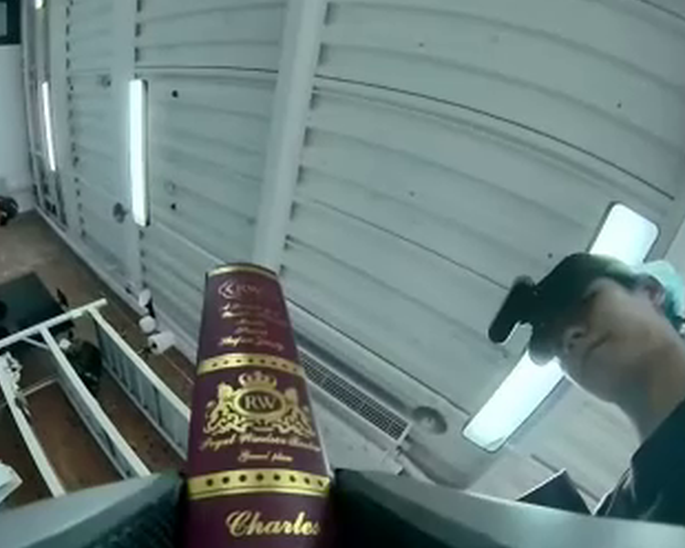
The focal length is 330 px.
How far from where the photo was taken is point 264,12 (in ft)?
6.14

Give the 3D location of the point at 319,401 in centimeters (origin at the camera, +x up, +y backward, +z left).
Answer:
(-87.7, -221.2, 13.8)

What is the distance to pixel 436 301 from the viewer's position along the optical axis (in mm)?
1940

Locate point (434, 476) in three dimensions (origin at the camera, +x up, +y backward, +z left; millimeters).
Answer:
(-1445, -2230, -733)

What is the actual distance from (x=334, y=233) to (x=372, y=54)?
105.7 cm

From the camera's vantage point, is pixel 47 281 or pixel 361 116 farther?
pixel 47 281

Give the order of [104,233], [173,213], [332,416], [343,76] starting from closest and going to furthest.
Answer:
[343,76]
[332,416]
[173,213]
[104,233]

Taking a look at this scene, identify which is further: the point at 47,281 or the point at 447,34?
the point at 47,281

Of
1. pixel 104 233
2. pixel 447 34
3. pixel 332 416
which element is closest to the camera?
pixel 447 34

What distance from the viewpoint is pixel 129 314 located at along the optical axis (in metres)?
3.16

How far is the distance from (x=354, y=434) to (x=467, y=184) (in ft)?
5.37

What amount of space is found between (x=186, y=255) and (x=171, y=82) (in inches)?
63.90

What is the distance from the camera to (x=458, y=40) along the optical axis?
4.852 ft

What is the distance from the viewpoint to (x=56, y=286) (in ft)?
10.30

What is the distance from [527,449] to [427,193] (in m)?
1.47

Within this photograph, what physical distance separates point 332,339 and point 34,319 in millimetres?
2672

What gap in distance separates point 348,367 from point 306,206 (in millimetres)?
1183

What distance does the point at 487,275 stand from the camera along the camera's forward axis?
1.75 metres

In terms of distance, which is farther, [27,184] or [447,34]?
[27,184]

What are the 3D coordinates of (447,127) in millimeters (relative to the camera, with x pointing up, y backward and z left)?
(725, -1645, -536)

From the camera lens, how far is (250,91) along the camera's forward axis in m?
2.12

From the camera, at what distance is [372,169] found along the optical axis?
6.245 ft

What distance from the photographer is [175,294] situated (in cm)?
339.9
